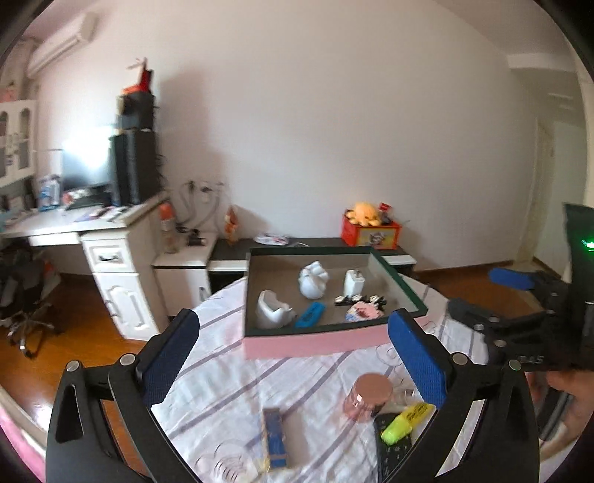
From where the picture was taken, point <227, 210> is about 52 in away.
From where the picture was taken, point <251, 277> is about 17 in away.
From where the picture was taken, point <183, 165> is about 47 in away.
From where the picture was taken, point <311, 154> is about 50 in away.
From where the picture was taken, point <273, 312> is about 12 in away.
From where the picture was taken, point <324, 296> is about 17 in away.
